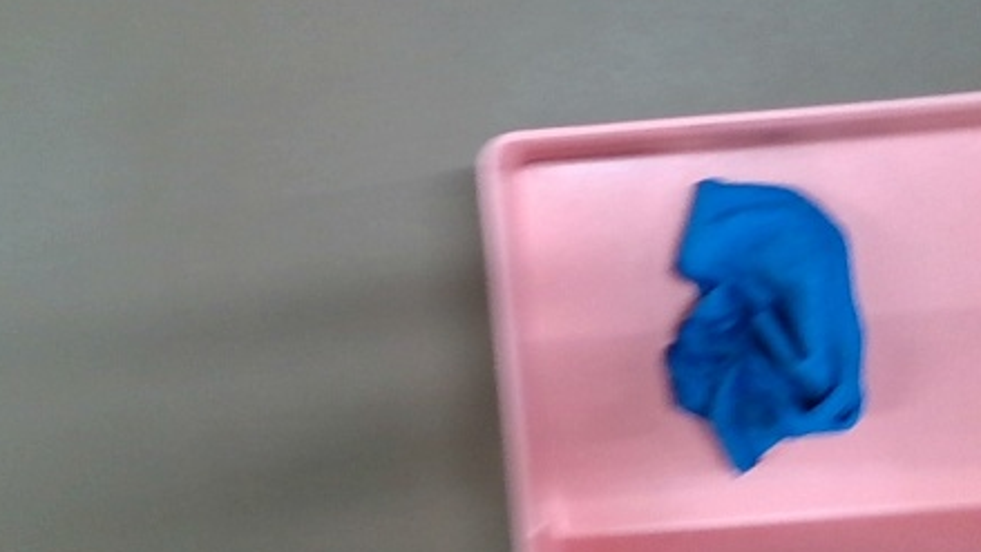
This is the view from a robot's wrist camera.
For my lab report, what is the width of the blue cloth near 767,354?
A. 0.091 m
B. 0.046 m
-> A
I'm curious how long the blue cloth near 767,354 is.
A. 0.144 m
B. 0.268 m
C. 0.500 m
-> A
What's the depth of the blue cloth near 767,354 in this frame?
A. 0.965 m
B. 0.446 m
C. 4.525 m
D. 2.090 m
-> B
